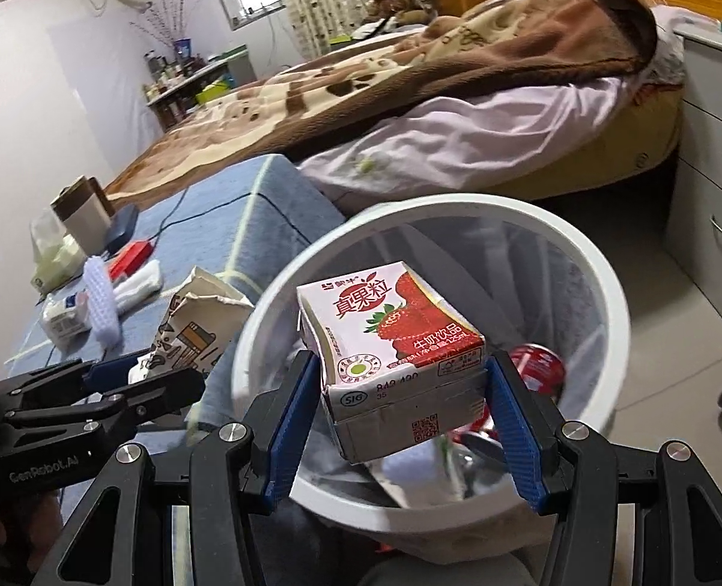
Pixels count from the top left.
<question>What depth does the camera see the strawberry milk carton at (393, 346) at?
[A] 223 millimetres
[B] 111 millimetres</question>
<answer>[B] 111 millimetres</answer>
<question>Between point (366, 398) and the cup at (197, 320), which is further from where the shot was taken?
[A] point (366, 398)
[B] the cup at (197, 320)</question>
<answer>[B] the cup at (197, 320)</answer>
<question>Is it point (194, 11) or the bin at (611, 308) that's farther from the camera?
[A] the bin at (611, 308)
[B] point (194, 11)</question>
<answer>[B] point (194, 11)</answer>
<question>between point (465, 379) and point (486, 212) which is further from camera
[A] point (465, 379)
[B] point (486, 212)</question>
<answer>[B] point (486, 212)</answer>
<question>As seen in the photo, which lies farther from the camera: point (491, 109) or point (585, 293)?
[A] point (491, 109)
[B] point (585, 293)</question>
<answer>[A] point (491, 109)</answer>
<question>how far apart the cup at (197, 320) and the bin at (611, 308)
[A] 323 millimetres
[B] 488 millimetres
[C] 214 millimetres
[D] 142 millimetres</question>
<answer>[C] 214 millimetres</answer>
